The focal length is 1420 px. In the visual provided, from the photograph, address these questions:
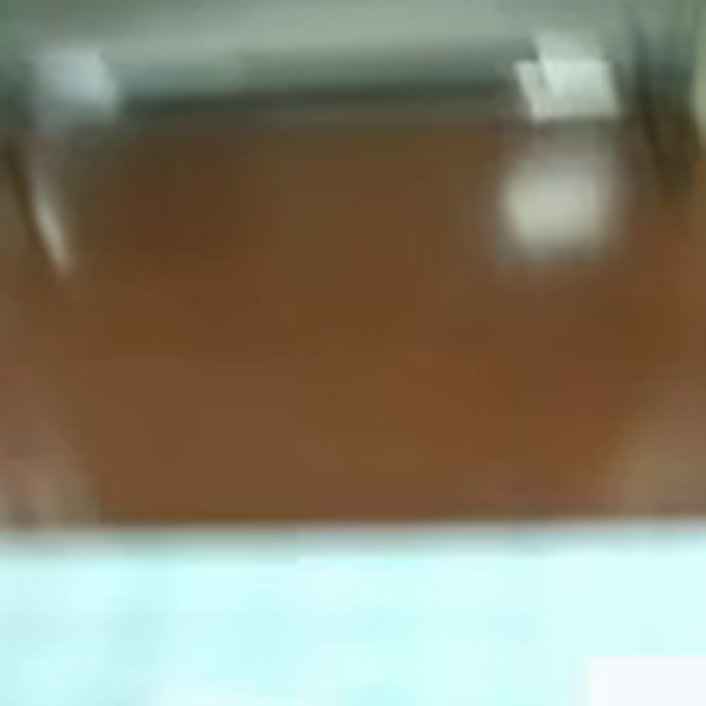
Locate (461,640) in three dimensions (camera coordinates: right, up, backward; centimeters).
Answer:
(6.5, -17.1, -83.3)

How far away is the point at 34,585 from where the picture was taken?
891 millimetres

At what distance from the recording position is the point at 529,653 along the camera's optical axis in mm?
823

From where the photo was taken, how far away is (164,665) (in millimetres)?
828

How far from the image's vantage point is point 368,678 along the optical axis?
0.81 meters

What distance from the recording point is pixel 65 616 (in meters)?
0.86

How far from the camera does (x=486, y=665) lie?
817 millimetres

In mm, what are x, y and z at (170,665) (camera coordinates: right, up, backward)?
(-109, -186, -828)

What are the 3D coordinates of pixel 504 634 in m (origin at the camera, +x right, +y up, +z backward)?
(0.091, -0.168, -0.837)

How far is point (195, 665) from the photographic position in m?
0.83

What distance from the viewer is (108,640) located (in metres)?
0.84

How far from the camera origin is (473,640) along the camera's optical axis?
2.731ft
